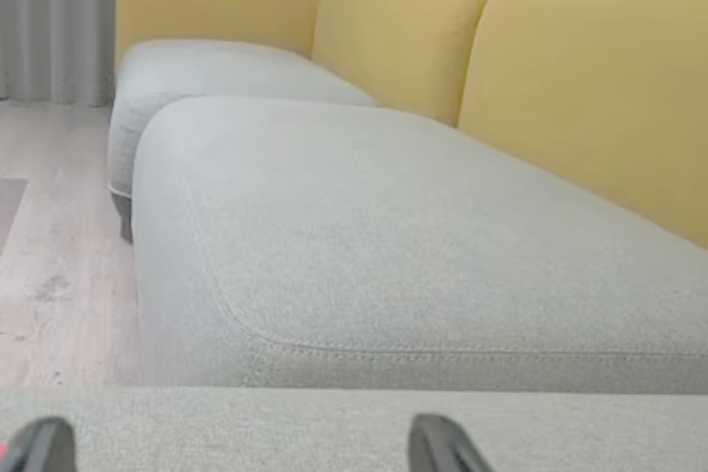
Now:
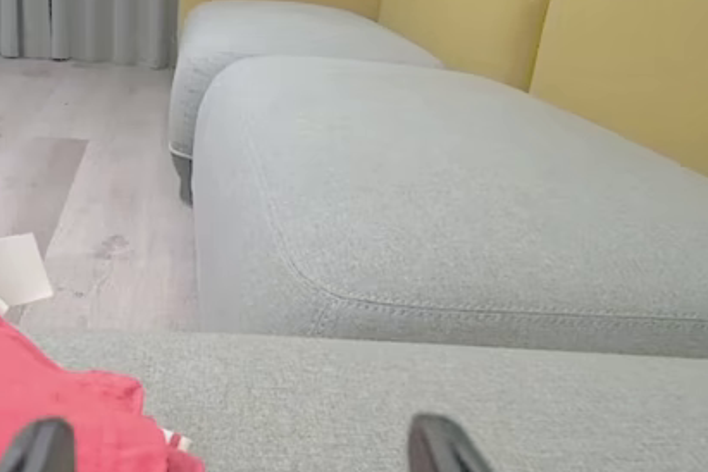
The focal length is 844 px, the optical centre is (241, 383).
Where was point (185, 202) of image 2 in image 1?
[126, 241]
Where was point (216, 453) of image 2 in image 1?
out of view
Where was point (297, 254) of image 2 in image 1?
[232, 299]
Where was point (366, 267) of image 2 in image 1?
[299, 312]
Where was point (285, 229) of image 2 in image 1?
[220, 275]
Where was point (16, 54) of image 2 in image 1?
out of view
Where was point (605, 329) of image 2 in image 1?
[532, 365]
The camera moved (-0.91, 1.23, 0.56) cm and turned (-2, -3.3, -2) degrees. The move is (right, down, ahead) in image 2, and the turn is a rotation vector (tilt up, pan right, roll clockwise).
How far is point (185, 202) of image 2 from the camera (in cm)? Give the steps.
Same point in image 1: (126, 241)
Lens distortion: small
Corrected for the turn = (126, 241) rotated by (2, 3.3, 2) degrees = (180, 208)
Shift in y = 208 − 202 = 6 px, too small to triangulate
Estimated depth ≈ 182.3 cm
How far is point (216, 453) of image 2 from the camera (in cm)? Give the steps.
Same point in image 1: out of view, so can't triangulate
Estimated depth ≈ 30.6 cm
